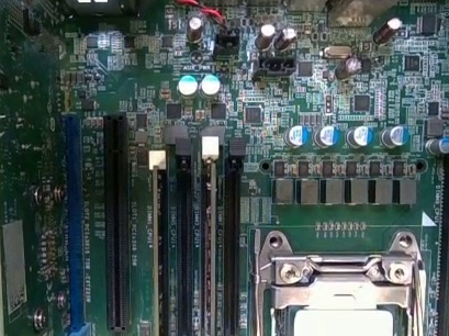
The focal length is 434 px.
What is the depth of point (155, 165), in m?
0.163
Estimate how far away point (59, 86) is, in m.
0.167
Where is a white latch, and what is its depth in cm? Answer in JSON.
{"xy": [208, 148], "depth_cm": 16.5}
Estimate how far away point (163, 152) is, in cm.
16.4
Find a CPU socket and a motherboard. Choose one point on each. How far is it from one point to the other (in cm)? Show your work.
CPU socket: pixel (339, 335), depth ≈ 18.3 cm
Motherboard: pixel (354, 92), depth ≈ 18.1 cm
Gap across the image ≈ 10.3 cm
Depth gap = 18.3 - 18.1 = 0.2 cm
Straight-line distance = √(gap across the image² + depth gap²) = √(10.3² + 0.2²) = 10.3 cm
